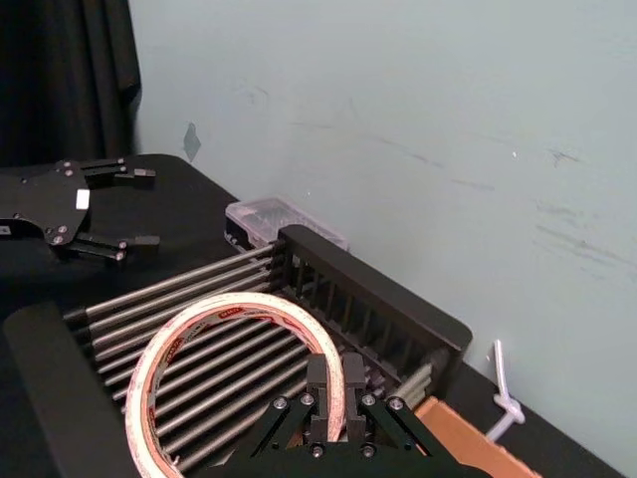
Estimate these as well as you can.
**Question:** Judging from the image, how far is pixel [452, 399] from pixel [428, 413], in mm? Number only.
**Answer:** 53

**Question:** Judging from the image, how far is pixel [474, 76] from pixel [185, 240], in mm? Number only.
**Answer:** 403

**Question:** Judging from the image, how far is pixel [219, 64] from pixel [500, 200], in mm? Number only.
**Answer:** 497

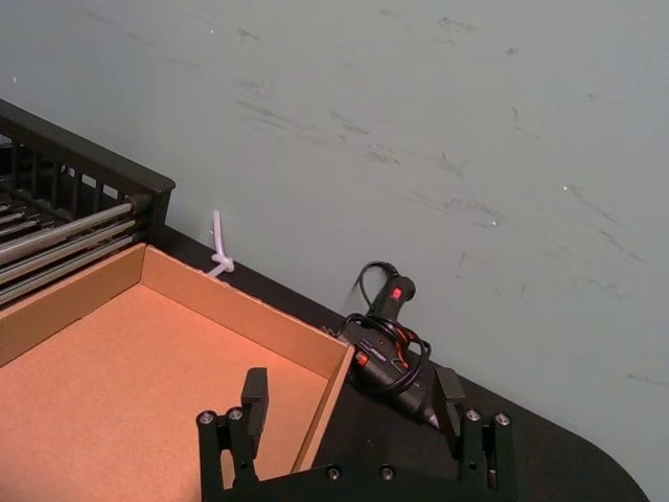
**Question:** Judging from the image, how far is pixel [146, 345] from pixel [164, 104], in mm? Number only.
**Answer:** 253

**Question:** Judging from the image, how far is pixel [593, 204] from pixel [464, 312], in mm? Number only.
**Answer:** 147

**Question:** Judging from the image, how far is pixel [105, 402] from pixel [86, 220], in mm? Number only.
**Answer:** 124

